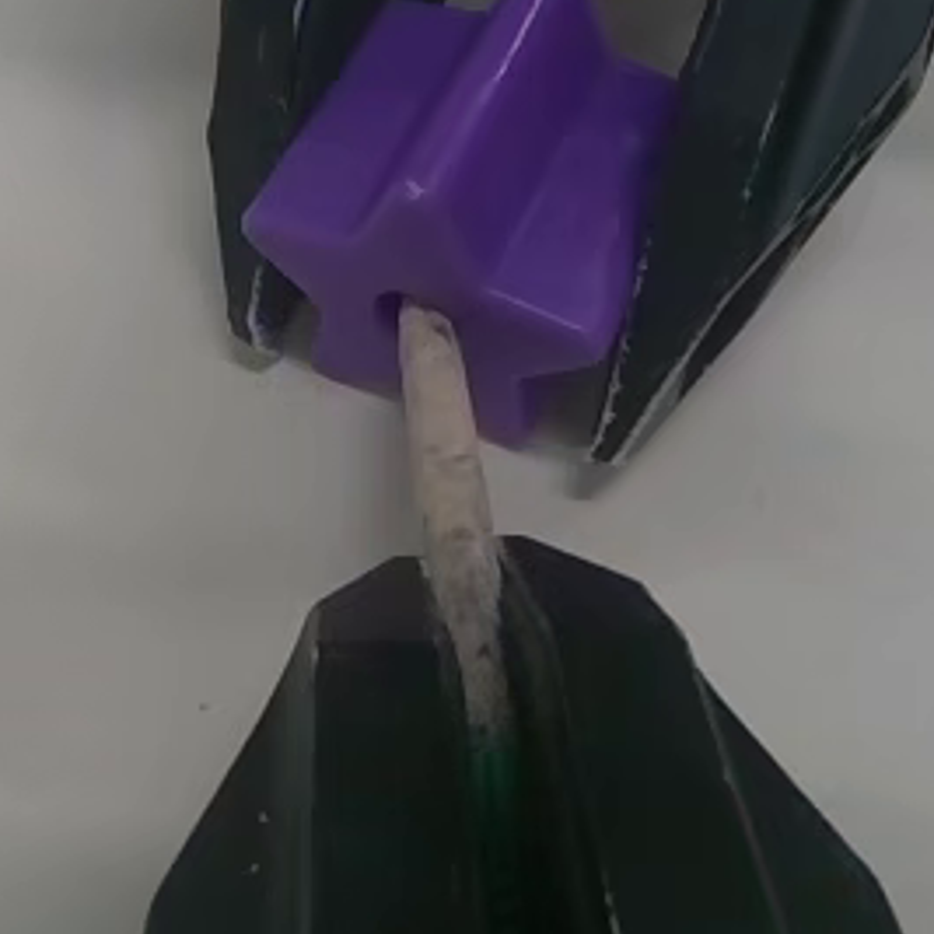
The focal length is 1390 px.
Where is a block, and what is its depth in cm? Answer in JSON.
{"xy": [463, 211], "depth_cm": 10.4}
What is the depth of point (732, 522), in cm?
12.1
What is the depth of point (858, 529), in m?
0.120
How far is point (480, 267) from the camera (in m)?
0.106
